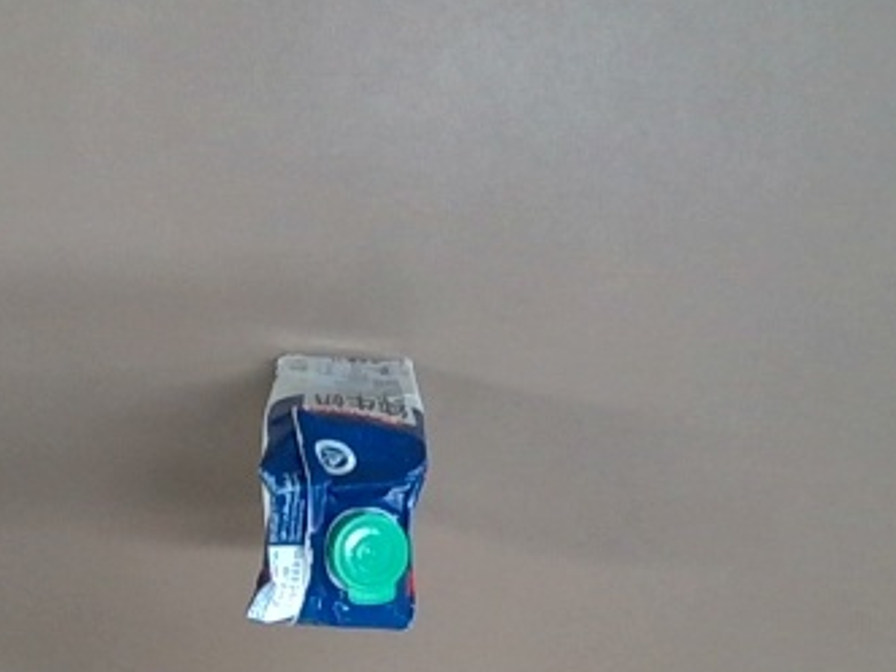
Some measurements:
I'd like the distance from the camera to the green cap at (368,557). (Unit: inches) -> around 15.7 inches
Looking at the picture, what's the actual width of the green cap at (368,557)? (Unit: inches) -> around 1.2 inches
